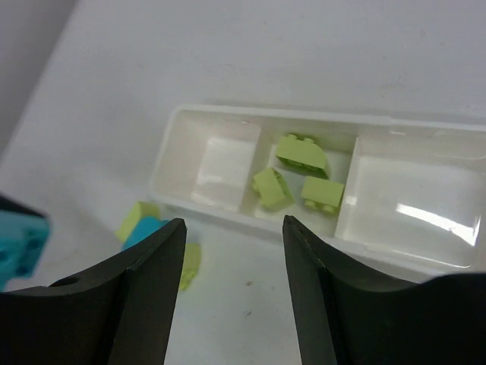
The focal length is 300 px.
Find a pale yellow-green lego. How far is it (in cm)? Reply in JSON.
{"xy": [142, 209], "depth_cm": 32.8}
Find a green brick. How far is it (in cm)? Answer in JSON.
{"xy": [321, 194], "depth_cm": 24.1}
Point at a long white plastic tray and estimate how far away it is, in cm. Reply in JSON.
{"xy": [412, 174], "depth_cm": 24.8}
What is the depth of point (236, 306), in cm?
28.8
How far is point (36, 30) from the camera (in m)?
0.57
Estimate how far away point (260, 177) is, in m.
0.27
